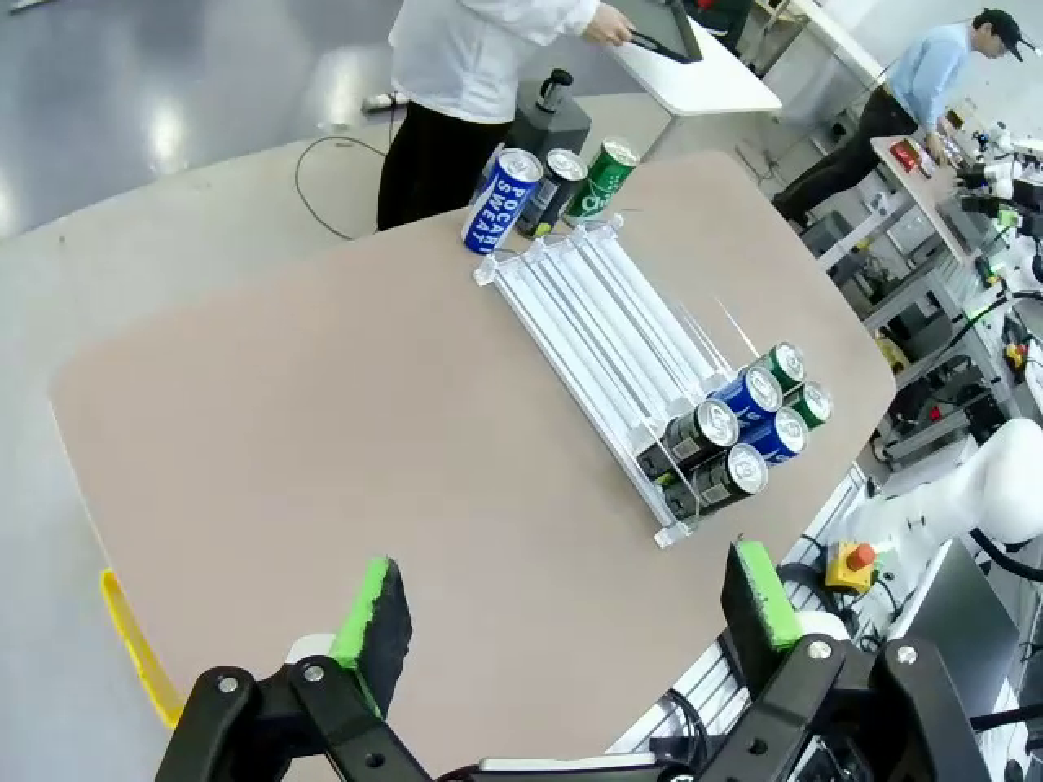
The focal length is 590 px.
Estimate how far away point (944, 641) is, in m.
0.878
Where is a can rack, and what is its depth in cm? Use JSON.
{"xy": [631, 354], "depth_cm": 72.2}
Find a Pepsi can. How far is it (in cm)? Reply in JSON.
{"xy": [752, 395], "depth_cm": 57.6}
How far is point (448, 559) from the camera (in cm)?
53.5
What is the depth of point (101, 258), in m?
1.364
